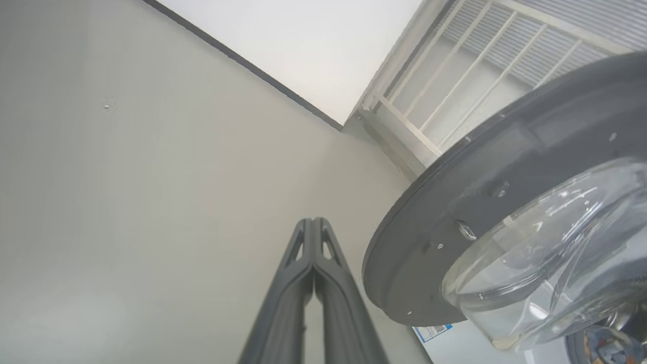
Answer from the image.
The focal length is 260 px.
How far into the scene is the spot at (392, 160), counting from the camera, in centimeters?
149.1 cm.
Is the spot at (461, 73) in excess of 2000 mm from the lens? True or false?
False.
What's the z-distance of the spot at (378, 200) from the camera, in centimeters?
109.1 cm.
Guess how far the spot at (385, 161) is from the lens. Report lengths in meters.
1.472 m.
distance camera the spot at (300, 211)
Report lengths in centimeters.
81.0 cm.
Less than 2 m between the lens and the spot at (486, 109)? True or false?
True.
